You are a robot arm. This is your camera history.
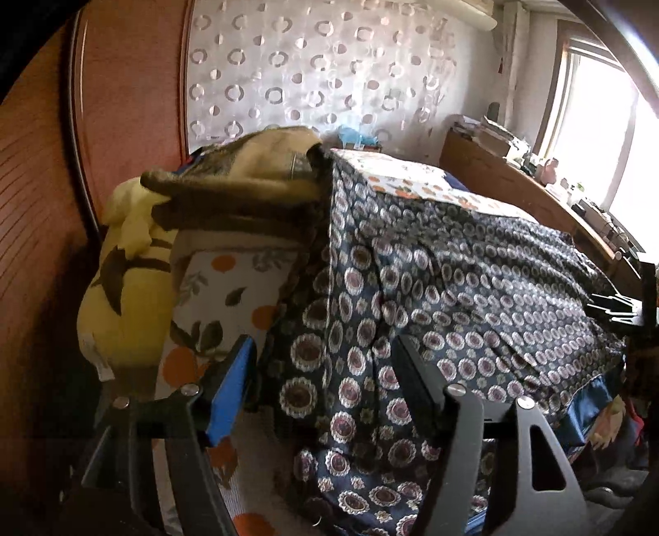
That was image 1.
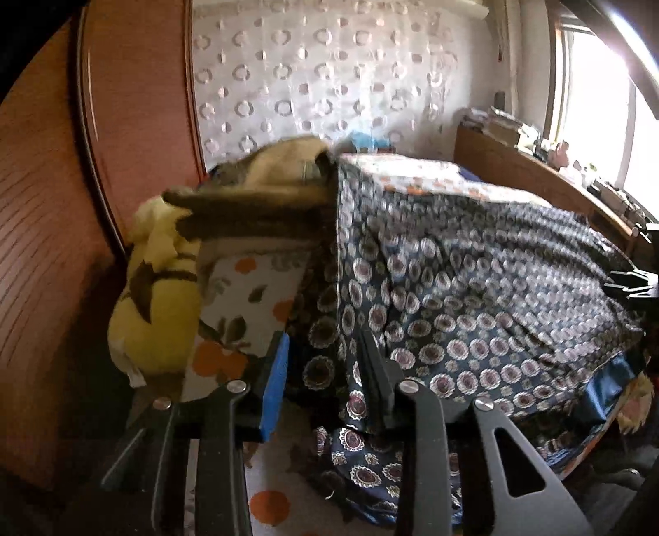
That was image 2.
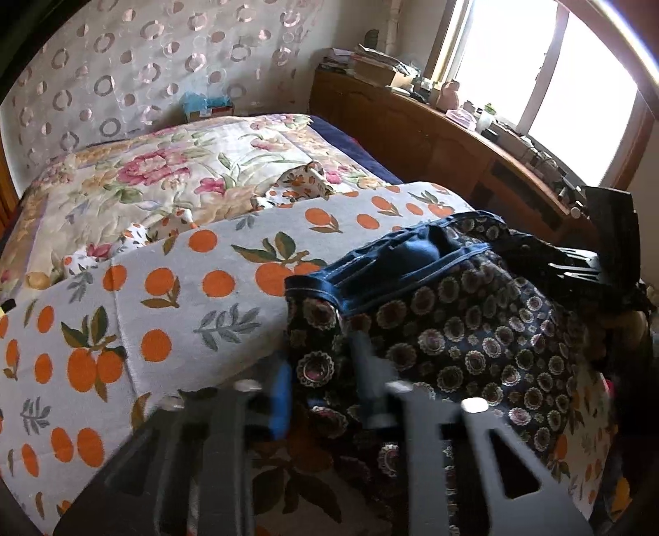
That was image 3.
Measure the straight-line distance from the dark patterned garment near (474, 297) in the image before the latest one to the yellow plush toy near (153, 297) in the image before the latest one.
0.360 metres

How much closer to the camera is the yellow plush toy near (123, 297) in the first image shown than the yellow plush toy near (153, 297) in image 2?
0.045 metres

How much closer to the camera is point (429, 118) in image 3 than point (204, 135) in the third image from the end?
0.566 metres

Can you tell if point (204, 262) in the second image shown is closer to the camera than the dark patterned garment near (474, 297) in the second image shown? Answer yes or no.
no

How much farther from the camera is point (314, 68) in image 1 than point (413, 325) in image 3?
1.251 metres

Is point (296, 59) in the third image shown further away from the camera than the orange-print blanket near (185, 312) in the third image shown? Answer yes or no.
yes

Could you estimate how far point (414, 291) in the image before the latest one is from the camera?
0.171 metres

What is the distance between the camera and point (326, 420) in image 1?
0.099 metres

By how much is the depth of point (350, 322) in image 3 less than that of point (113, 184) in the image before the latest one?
0.326 metres

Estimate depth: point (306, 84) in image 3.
1.481 metres

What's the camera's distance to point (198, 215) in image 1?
0.188 metres

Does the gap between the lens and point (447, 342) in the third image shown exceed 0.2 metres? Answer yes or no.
no

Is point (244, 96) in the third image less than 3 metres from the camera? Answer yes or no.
yes

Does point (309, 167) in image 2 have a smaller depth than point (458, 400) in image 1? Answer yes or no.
no

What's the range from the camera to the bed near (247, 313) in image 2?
0.172 metres

